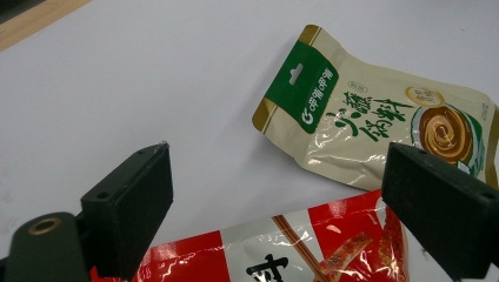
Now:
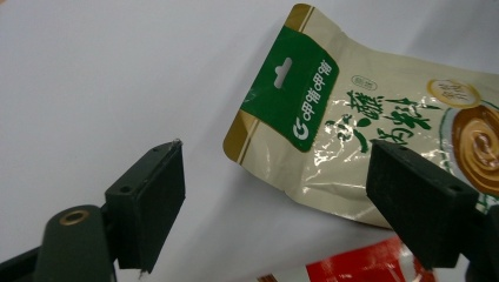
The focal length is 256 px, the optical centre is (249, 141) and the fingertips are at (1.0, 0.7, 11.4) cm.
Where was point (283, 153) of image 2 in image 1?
[294, 131]
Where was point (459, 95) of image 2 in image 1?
[428, 99]
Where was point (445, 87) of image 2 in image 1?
[419, 92]
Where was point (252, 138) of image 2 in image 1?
[272, 117]
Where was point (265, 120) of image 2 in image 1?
[282, 106]
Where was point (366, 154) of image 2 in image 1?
[356, 137]
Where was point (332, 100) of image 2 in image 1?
[332, 98]
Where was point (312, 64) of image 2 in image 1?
[318, 69]
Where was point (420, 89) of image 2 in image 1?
[400, 93]
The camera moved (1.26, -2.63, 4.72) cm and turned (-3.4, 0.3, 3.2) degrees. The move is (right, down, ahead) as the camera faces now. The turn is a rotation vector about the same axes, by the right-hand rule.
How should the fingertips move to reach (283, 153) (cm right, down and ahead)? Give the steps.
In image 1: (294, 131)
Lens distortion: small
Corrected for the turn = (294, 131) rotated by (3.4, -0.3, -3.2) degrees = (292, 113)
Parallax in y = 113 − 153 = -40 px
Pixels from centre = 113 − 141 = -28 px
Depth = (focal length × move down − pixels from centre × move ahead) / parallax = (256 × (-2.63) − (-28) × 4.72) / (-40) = (-673.28 − (-132.16)) / (-40) = -541.12 / (-40) = 13.5 cm
Right of the camera = (x − centre x) × depth / focal length = (283 − 249) × 13.5 / 256 = 1.8 cm
Down from the camera = (y − centre y) × depth / focal length = (153 − 141) × 13.5 / 256 = 0.6 cm
Offset = (right, down, depth) − fingertips = (1.8, 0.6, 13.5) − (1.0, 0.7, 11.4) = (0.8, -0.1, 2.1) cm
Between the fingers? no
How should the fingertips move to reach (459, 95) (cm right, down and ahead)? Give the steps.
In image 1: (428, 99)
Lens distortion: small
Corrected for the turn = (428, 99) rotated by (3.4, -0.3, -3.2) degrees = (425, 73)
Parallax in x = 425 − 459 = -34 px
Pixels from centre = 425 − 249 = 176 px
Depth = (focal length × move right − pixels from centre × move ahead) / parallax = (256 × 1.26 − 176 × 4.72) / (-34) = (322.56 − 830.72) / (-34) = -508.16 / (-34) = 14.9 cm
Right of the camera = (x − centre x) × depth / focal length = (459 − 249) × 14.9 / 256 = 12.2 cm
Down from the camera = (y − centre y) × depth / focal length = (95 − 141) × 14.9 / 256 = -2.7 cm
Offset = (right, down, depth) − fingertips = (12.2, -2.7, 14.9) − (1.0, 0.7, 11.4) = (11.2, -3.4, 3.5) cm
Between the fingers? no
